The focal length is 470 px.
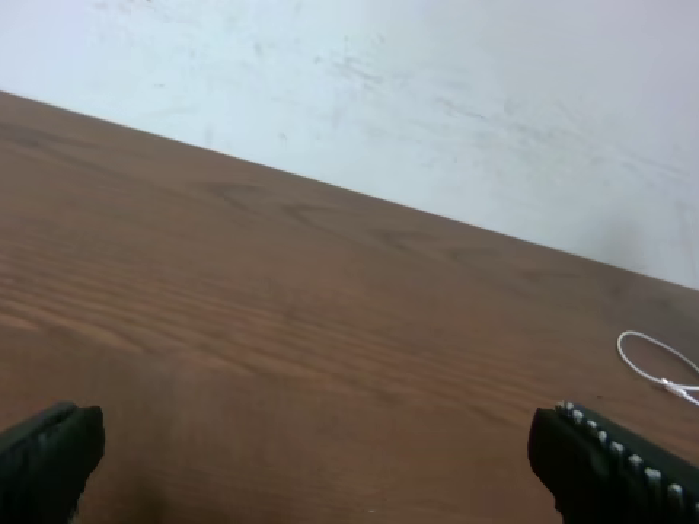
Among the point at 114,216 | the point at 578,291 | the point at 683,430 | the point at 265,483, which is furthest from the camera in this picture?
the point at 578,291

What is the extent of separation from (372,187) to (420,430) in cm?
36.4

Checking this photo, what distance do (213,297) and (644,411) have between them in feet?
1.30

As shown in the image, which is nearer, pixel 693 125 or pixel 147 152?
pixel 147 152

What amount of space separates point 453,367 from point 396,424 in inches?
3.71

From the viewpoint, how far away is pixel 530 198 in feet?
2.14

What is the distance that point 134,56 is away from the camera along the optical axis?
50.9 centimetres

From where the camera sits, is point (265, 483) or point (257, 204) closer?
point (265, 483)

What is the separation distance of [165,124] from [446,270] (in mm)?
371

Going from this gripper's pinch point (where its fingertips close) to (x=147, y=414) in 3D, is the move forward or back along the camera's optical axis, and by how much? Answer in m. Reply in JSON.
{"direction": "forward", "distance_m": 0.167}

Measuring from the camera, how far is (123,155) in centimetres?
49.5

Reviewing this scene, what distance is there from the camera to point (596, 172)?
2.106 ft

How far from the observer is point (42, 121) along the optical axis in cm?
49.4

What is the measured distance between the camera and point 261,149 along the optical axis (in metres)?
0.58

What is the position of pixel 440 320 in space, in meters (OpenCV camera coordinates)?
(0.084, 0.055, 0.446)

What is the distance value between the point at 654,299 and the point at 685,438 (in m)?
0.30

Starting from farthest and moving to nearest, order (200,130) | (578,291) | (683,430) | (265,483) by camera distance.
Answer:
1. (578,291)
2. (200,130)
3. (683,430)
4. (265,483)

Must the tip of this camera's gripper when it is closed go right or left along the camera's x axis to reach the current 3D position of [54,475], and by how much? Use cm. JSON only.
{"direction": "left", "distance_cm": 4.4}

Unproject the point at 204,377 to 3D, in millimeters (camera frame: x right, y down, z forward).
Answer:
(-93, 74, 298)

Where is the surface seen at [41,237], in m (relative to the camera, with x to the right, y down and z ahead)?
(-0.237, -0.018, 0.348)

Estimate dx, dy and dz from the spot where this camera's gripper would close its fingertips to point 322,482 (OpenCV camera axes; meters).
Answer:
(-0.009, 0.092, 0.173)

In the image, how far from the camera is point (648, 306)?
2.140 feet

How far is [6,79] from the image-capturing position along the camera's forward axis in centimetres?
51.0

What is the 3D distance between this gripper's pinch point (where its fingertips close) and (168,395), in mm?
214

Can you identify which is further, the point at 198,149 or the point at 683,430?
the point at 198,149

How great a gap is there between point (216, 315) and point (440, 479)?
19.0 centimetres

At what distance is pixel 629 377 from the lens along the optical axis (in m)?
0.48
